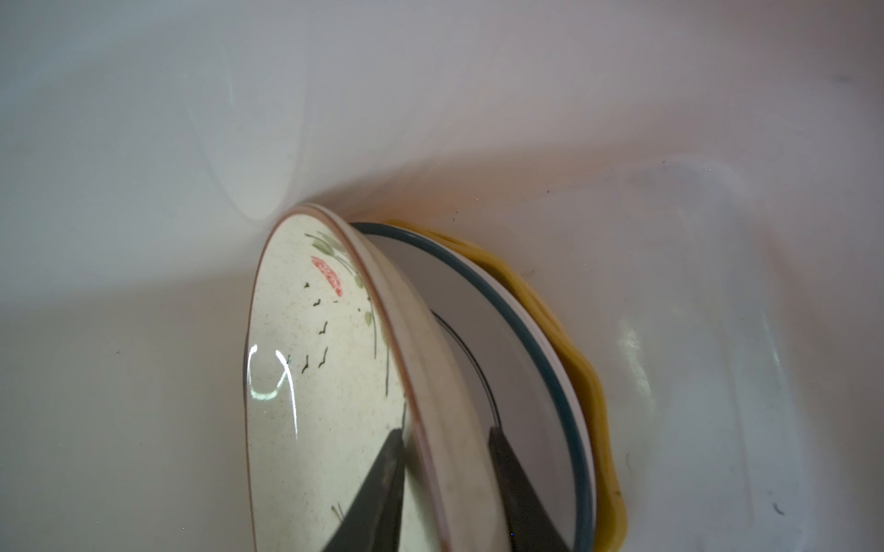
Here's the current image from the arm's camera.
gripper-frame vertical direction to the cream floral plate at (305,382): down
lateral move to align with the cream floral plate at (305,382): 6.8 centimetres to the left
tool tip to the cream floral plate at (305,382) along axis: 5.0 centimetres
